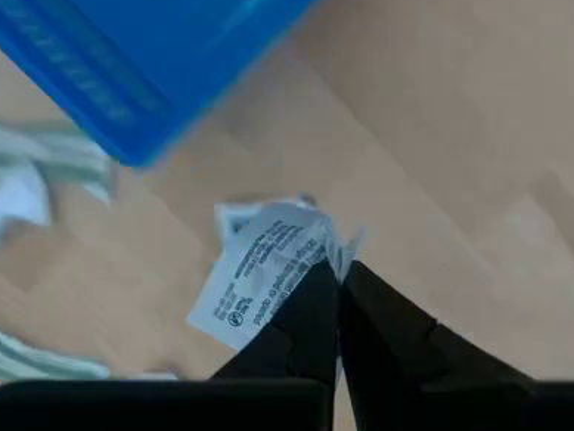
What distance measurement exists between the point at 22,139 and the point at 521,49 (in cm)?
23.4

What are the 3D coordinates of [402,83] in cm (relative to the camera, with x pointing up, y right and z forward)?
(5.8, 5.1, 20.9)

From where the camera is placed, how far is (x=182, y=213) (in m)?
0.238

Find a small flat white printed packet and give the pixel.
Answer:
[258,273]

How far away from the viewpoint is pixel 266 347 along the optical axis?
67 mm

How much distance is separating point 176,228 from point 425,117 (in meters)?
0.131

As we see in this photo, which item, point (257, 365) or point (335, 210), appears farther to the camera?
point (335, 210)

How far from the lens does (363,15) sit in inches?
7.95

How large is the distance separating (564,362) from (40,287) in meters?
0.275

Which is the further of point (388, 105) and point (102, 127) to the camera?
point (388, 105)

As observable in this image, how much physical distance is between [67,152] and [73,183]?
0.015 metres

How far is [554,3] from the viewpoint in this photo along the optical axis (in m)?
0.194

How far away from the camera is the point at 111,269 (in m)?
0.248

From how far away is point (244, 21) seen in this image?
0.204 m

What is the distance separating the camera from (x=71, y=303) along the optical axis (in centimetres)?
25.5

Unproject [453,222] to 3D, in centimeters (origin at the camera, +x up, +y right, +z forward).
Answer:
(-0.3, 8.0, 22.7)

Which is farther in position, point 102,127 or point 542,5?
point 542,5

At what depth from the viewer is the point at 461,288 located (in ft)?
0.780
